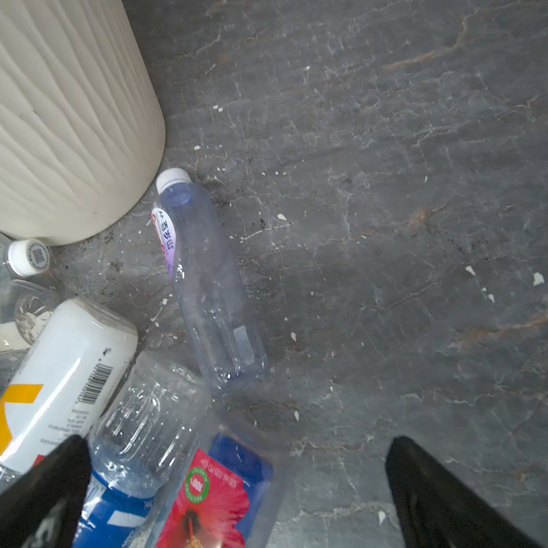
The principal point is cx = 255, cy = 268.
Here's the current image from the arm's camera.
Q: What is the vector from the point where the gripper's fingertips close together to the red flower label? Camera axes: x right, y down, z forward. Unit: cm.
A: (-1.4, 6.9, 7.4)
